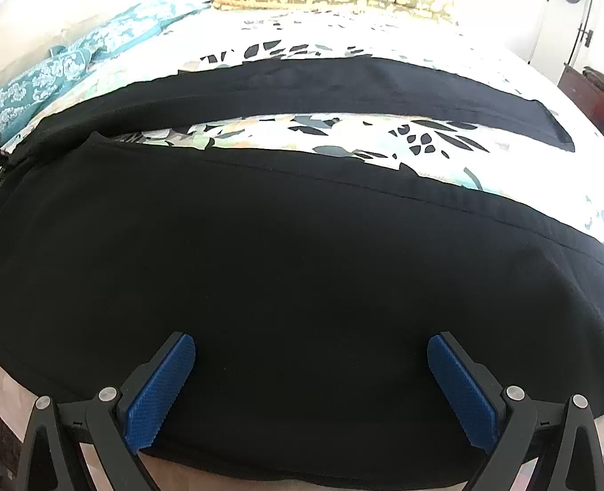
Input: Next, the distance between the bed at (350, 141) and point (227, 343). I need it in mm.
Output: Around 164mm.
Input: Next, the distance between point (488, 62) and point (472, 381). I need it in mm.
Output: Around 712mm.
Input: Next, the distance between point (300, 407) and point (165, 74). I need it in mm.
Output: Around 497mm.
